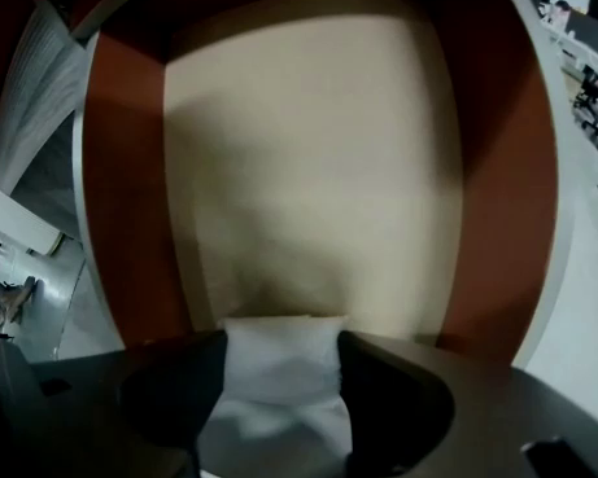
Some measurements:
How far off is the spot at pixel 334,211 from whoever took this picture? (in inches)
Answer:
4.0 inches
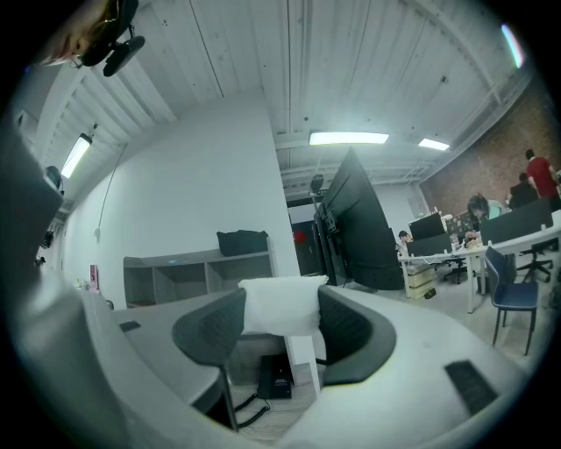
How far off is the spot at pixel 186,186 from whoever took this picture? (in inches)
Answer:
28.4 inches
